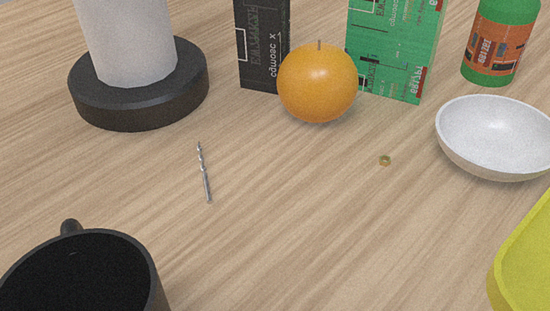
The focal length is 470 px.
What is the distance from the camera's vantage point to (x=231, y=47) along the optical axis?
56.6 centimetres

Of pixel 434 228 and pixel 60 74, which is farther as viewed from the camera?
pixel 60 74

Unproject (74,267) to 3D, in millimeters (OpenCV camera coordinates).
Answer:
(-113, 63, 265)

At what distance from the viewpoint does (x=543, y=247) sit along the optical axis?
34.3 cm

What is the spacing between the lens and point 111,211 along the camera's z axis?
1.252 ft

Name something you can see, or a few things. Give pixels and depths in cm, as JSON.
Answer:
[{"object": "nut", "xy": [386, 159], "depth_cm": 41.6}, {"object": "mug", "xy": [84, 274], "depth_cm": 27.2}, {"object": "bowl", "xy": [495, 137], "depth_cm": 43.1}]

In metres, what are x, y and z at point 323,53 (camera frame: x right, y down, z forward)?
(0.043, -0.091, 0.417)

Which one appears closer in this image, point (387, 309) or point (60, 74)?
point (387, 309)

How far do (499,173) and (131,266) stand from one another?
27.8 cm

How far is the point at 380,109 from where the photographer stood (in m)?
0.472

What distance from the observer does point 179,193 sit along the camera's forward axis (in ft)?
1.294

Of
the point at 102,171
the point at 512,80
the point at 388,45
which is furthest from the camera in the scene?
the point at 512,80

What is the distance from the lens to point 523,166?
0.401m

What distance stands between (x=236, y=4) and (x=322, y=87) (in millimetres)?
116

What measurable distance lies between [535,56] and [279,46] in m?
0.304

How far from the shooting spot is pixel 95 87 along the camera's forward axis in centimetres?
45.0

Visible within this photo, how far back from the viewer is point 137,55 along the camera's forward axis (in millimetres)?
427

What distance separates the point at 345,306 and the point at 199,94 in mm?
257
